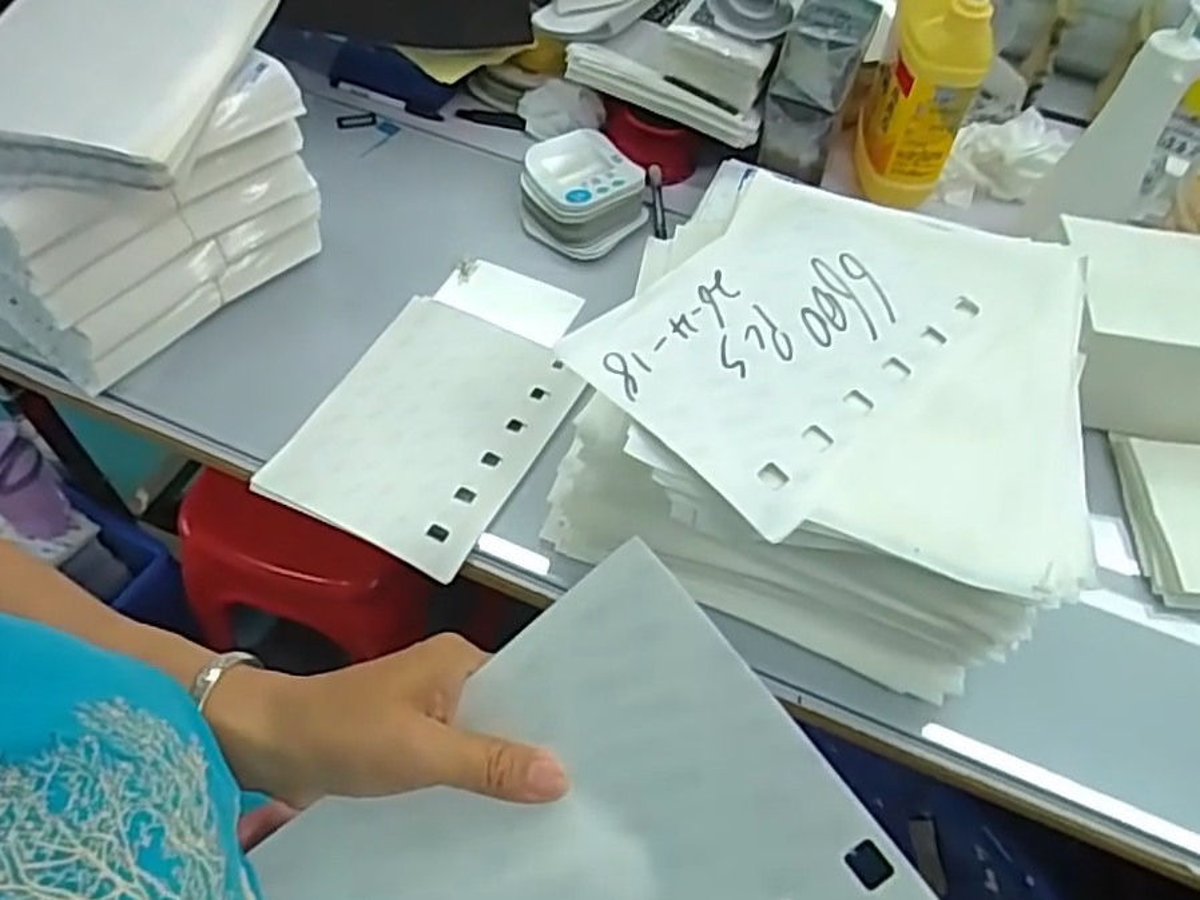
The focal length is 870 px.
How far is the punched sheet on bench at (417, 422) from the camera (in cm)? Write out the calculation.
Endpoints: (493, 324), (348, 533)
Real size: about 19.9 cm
Size in pixels = sqrt((493 - 348)^2 + (533 - 324)^2) = 254 px
Depth = focal length * real size / size in pixels = 870 * 19.9 / 254 = 68.2 cm
